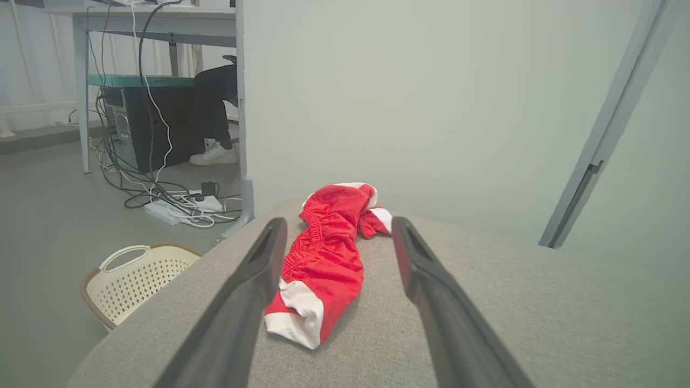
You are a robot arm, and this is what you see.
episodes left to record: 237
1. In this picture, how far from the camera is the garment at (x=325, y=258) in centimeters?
~31.5 cm
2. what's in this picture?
Two dark gripper fingers point at a crumpled red and white cloth item on a grey surface, with a cream basket on the floor and a desk with tangled cables behind.
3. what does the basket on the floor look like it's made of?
Cream plastic
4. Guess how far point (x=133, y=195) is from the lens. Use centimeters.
~131.6 cm
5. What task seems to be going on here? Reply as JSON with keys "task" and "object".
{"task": "seems to be picking up a cloth item", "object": "red and white cloth item"}
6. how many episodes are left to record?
There are 237 episodes left to record.
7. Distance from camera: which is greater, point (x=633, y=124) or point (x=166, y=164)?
point (x=166, y=164)
